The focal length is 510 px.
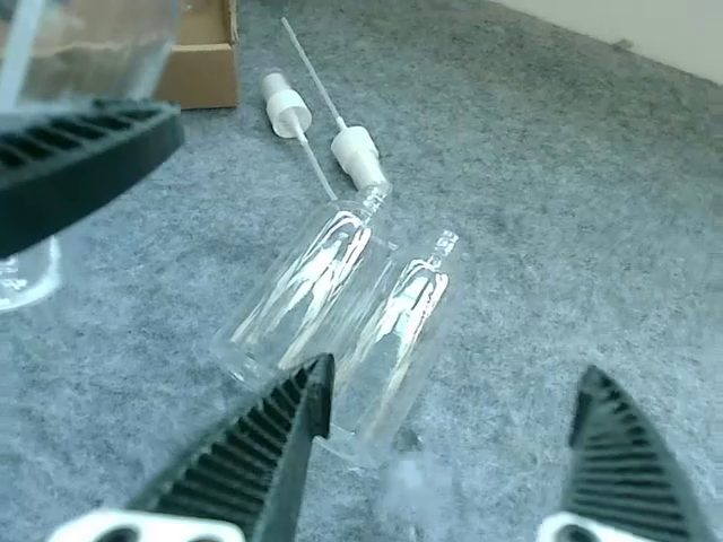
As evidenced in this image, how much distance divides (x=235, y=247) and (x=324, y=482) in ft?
0.398

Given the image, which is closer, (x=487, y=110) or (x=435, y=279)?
(x=435, y=279)

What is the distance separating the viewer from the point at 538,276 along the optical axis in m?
0.271

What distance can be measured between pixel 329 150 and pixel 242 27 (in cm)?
12.8

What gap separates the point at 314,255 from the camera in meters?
0.226

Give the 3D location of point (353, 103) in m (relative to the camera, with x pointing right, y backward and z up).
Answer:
(-0.014, -0.326, 0.108)

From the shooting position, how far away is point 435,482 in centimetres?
20.9

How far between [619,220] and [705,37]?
0.185m

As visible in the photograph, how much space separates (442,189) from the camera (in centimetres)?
29.6

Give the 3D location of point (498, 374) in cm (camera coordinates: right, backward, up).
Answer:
(5.8, -23.8, -4.8)

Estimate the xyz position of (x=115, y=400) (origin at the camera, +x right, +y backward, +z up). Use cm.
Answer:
(-10.7, -21.1, -5.3)

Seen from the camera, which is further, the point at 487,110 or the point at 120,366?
the point at 487,110

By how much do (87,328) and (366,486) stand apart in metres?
0.140

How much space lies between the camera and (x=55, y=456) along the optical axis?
19.7 centimetres

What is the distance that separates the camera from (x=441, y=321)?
9.81 inches

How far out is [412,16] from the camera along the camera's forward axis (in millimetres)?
384

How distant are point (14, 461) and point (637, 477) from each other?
0.216 metres

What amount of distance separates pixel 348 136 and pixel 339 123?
2.3 centimetres

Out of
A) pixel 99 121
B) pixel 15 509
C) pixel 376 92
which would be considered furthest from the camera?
pixel 376 92

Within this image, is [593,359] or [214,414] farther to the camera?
[593,359]

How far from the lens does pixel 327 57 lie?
34.8cm

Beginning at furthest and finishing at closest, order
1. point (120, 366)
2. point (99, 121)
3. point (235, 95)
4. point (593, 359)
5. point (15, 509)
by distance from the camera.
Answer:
point (235, 95), point (593, 359), point (120, 366), point (15, 509), point (99, 121)

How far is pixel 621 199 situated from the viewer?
0.310 metres
